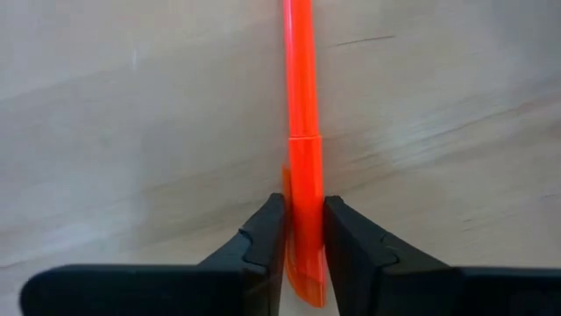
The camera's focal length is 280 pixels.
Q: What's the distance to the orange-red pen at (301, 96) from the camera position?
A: Approximately 10.0 cm.
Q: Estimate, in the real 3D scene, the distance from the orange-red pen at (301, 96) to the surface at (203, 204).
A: Approximately 5.7 cm.
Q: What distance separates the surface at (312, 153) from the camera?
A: Approximately 10.0 cm.
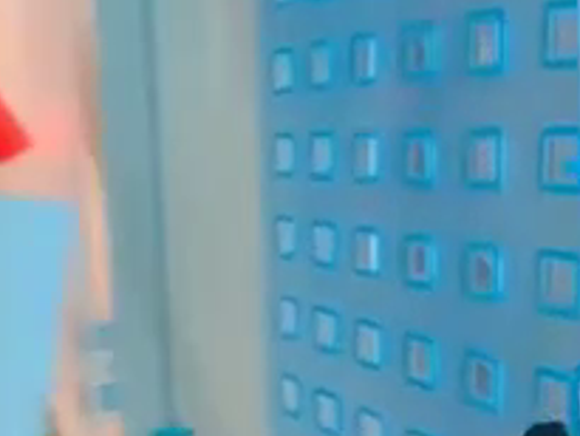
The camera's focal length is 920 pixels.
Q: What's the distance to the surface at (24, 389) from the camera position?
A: Approximately 21.1 cm.
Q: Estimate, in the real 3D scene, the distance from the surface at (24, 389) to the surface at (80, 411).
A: Approximately 2.4 cm.
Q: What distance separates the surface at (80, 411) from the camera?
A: Approximately 23.1 cm.
